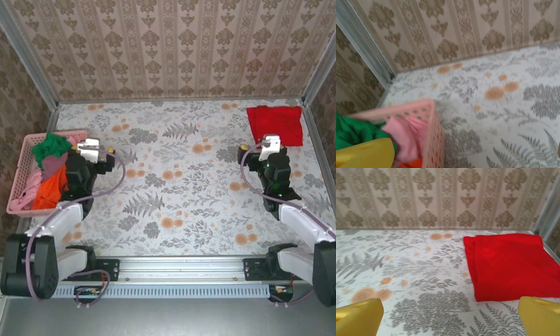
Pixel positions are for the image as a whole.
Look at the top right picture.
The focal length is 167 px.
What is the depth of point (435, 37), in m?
0.48
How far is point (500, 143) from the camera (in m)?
0.27
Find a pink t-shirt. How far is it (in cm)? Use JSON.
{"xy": [405, 139], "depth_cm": 23.6}
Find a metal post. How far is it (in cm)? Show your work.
Pixel: (360, 36)
Opposite edges: (350, 42), (367, 30)
Apparent size = √((367 − 350)² + (42 − 30)²) = 21 px
Real size ≈ 5.4 cm
Depth = focal length × real size ÷ apparent size = 167 × 5.4 ÷ 21 = 42.9 cm
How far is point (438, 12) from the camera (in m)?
0.44
